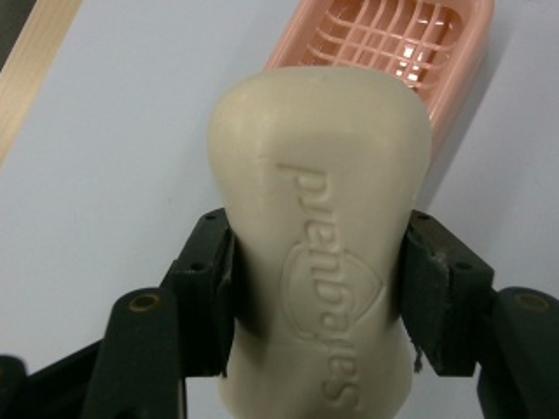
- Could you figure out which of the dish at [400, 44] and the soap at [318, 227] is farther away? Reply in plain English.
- Between the dish at [400, 44] and the soap at [318, 227], the one lying at greater depth is the dish.
